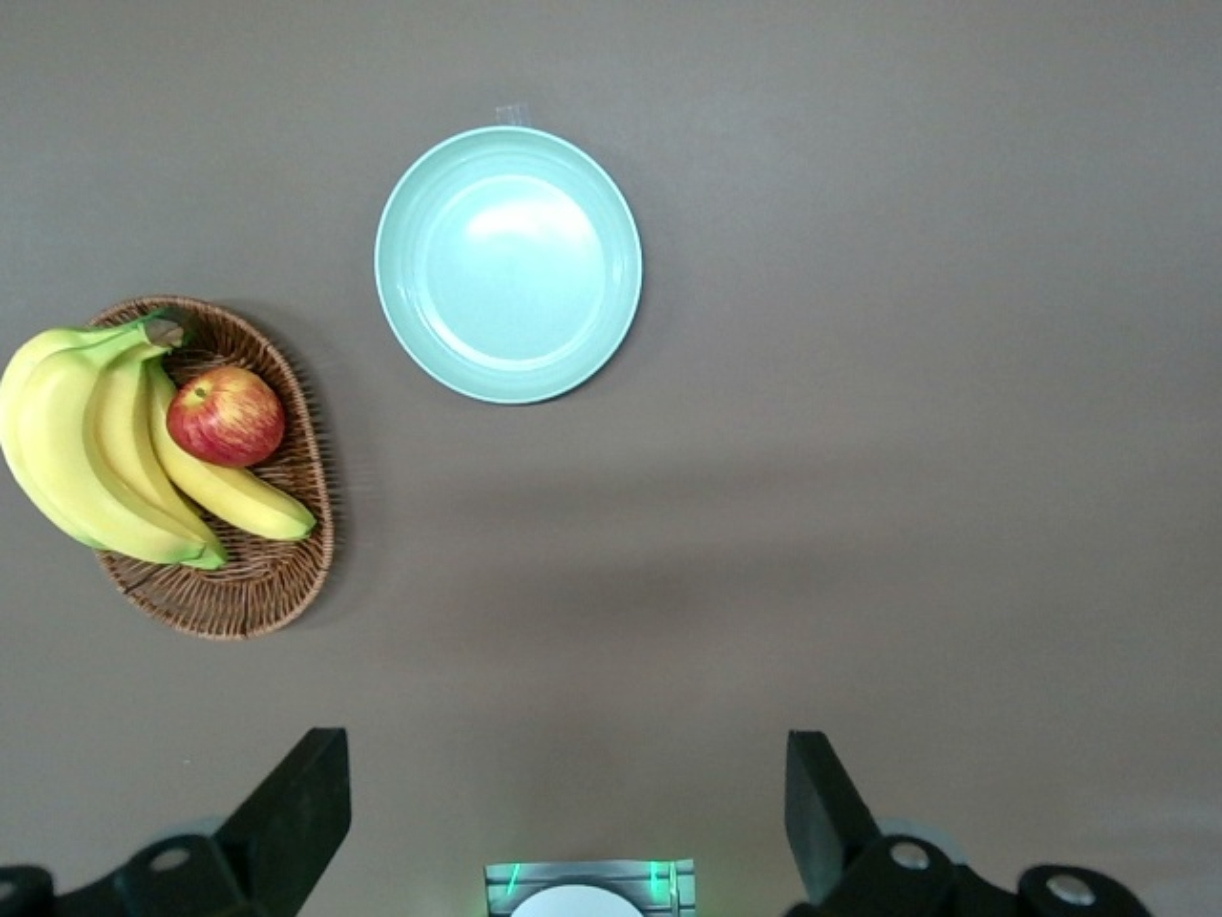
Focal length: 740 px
**Turned upside down by a half turn, would the image show the brown wicker basket at (251, 591) in its right half? Answer in JSON.**
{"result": "yes"}

**If something struck the brown wicker basket at (251, 591) on its left as seen in the photo, would the brown wicker basket at (251, 591) move toward the middle or the edge of the frame? Answer in JSON.**
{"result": "the middle"}

